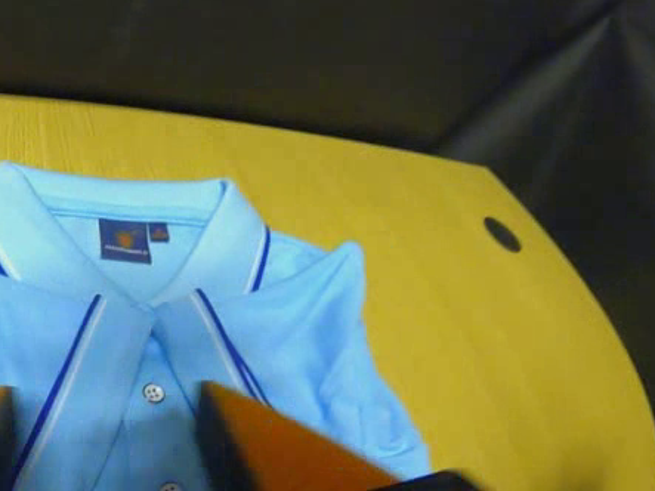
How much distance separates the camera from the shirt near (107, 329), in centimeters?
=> 15.7
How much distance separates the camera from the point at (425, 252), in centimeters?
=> 34.2
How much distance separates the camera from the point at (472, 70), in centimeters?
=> 43.7
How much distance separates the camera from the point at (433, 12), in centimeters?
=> 34.7
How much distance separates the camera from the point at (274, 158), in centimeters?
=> 33.8
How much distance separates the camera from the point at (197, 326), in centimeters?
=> 17.9
